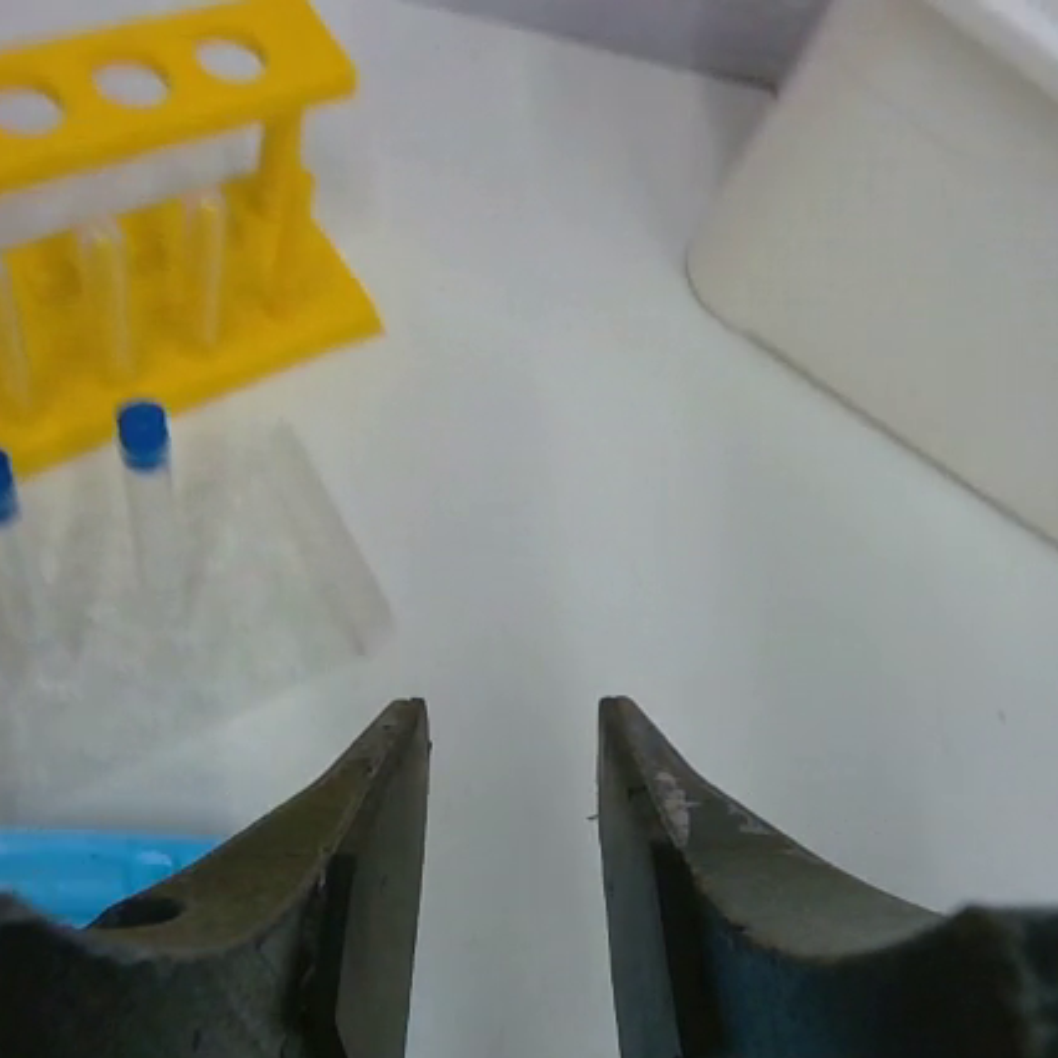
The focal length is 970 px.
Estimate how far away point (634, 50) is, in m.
0.494
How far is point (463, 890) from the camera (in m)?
0.315
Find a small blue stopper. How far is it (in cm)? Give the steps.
Pixel: (142, 420)
Edges: (142, 401), (142, 470)
Span in pixels = 470 − 401 = 69 px
True span ≈ 1.8 cm
Distance from the camera = focal length × true span / span in pixels = 970 × 1.8 / 69 = 25.3 cm
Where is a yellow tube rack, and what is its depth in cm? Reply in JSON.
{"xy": [207, 286], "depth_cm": 30.3}
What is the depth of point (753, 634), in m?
0.385
